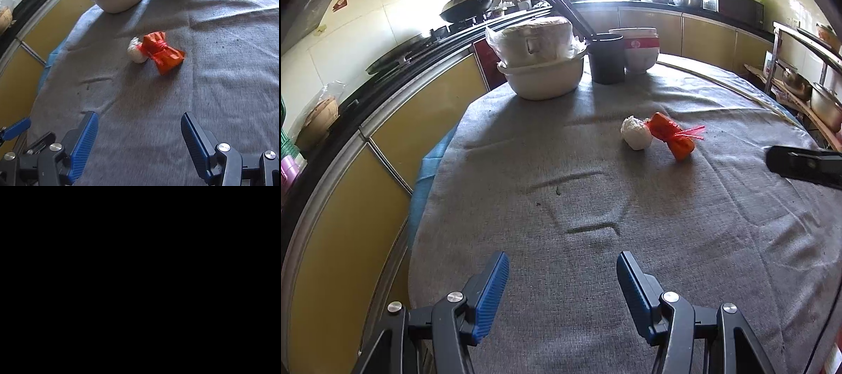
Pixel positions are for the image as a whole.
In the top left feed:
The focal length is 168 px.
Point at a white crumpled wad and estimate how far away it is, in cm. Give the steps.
Pixel: (137, 53)
Edges: (131, 40), (141, 63)
Size in the image = sqrt((141 - 131)^2 + (63 - 40)^2) = 25 px
True size: about 4.2 cm
Distance = focal length * true size / size in the image = 168 * 4.2 / 25 = 28.2 cm
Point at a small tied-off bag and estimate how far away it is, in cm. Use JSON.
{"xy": [164, 54], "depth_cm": 24.0}
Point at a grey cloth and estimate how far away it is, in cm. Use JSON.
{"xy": [244, 95], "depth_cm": 17.7}
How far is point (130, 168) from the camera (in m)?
0.19
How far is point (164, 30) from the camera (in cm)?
31.6
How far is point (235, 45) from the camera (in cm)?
22.3
